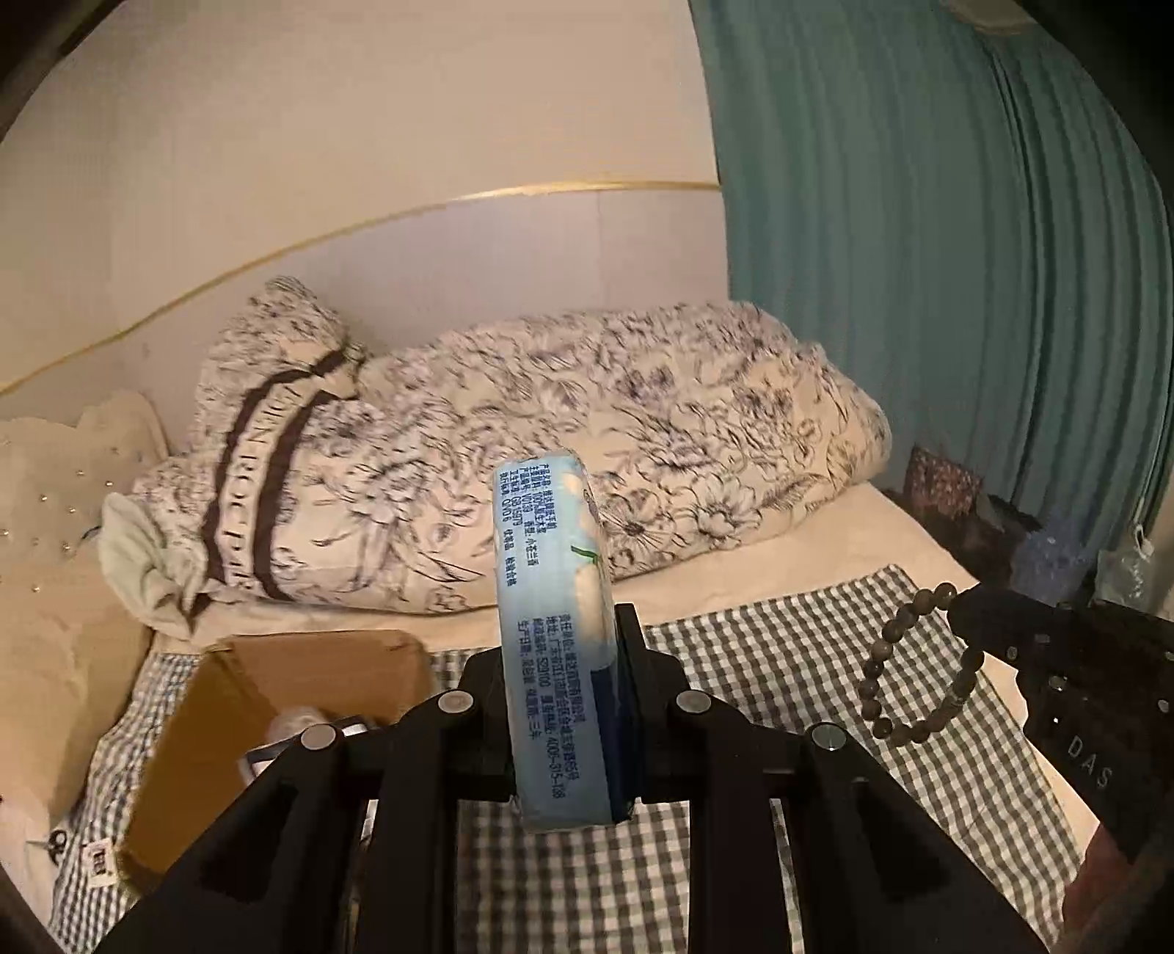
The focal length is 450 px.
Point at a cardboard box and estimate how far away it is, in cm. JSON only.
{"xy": [340, 674], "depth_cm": 33.1}
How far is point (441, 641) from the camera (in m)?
0.503
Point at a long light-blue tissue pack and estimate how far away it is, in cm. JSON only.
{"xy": [560, 654], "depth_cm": 7.2}
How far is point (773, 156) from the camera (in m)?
0.904
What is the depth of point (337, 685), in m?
0.337
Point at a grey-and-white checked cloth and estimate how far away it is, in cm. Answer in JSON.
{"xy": [596, 889], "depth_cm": 24.7}
